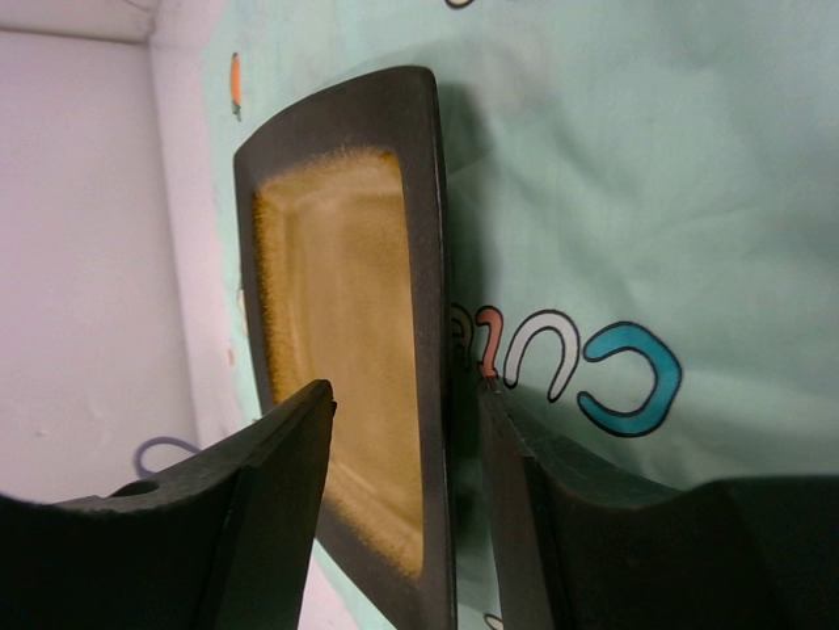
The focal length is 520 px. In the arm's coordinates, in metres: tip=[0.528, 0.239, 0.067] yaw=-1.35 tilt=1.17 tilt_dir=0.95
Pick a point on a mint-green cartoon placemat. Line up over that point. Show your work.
Mint-green cartoon placemat: pixel (643, 150)
Going straight down, the gripper lands at: (423, 382)
Gap right in the picture ≈ 0.060 m
Gap up in the picture ≈ 0.057 m
Picture right, in the arm's axes = (cos(yaw), sin(yaw)) = (cos(-1.35), sin(-1.35)) = (0.219, -0.976)
Picture up, in the arm's axes = (-sin(yaw), cos(yaw)) = (0.976, 0.219)
Move = gap right * picture right + gap up * picture up = 0.060 * (0.219, -0.976) + 0.057 * (0.976, 0.219) = (0.069, -0.046) m
Target = tip + move = (0.528, 0.239) + (0.069, -0.046) = (0.597, 0.193) m
Distance to move = sqrt(0.069^2 + (-0.046)^2) = 0.083 m
Lined up to begin with (within 0.02 m)? 0.083 >= 0.02, so no
